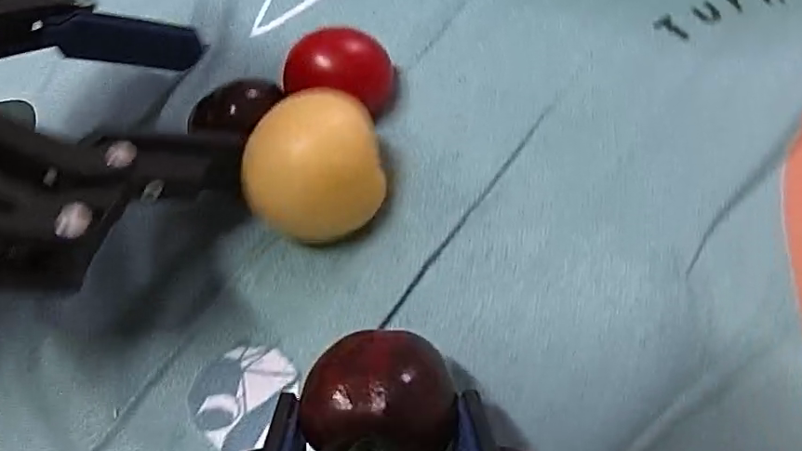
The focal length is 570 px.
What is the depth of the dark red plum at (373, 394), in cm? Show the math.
Real size: about 3.1 cm
Edge pixels: (305, 380), (456, 412)
Apparent size = sqrt((456 - 305)^2 + (412 - 380)^2) = 154 px
Depth = focal length * real size / apparent size = 570 * 3.1 / 154 = 11.5 cm
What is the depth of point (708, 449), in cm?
10.9
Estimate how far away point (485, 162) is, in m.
0.153
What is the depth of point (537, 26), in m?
0.168
